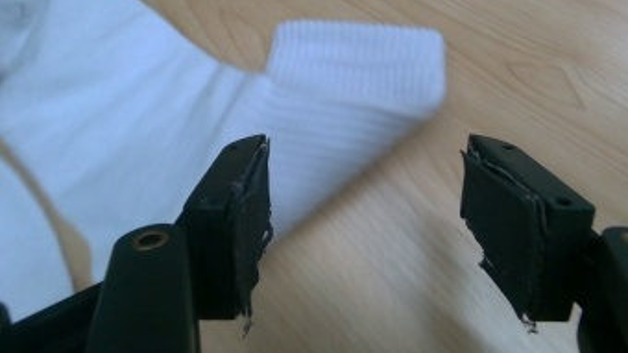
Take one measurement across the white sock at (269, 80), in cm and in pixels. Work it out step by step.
True span ≈ 18.5 cm
Edge pixels: (7, 143), (442, 40)
Apparent span = √((442 - 7)² + (143 - 40)²) = 447 px
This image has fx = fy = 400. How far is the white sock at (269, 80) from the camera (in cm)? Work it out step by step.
Depth = focal length · true span / apparent span = 400 · 18.5 / 447 = 16.6 cm
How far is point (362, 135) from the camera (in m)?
0.15
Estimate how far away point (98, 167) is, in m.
0.16
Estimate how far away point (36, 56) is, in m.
0.17
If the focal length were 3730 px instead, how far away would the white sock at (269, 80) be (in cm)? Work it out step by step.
Depth = focal length · true span / apparent span = 3730 · 18.5 / 447 = 154.4 cm
